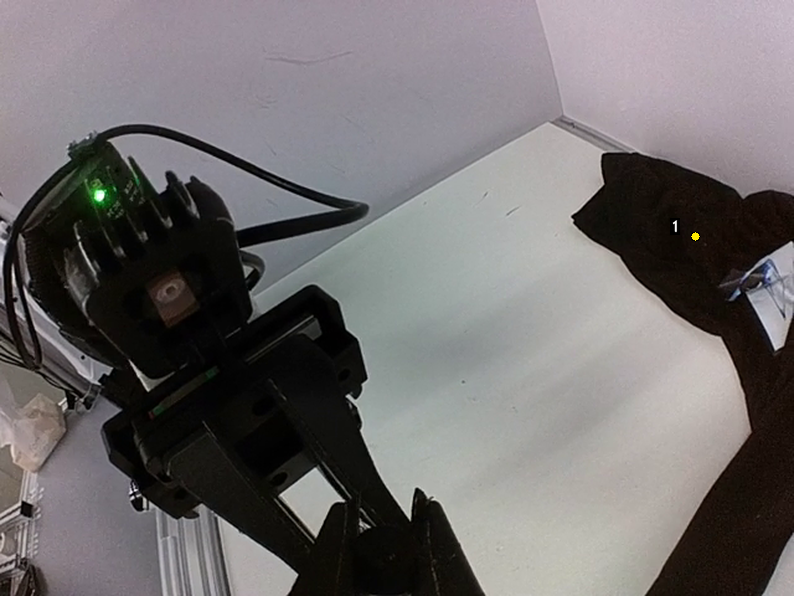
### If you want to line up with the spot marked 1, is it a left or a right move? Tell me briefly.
The spot marked 1? right.

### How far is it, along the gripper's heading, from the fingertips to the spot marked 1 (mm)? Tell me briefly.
Approx. 285mm.

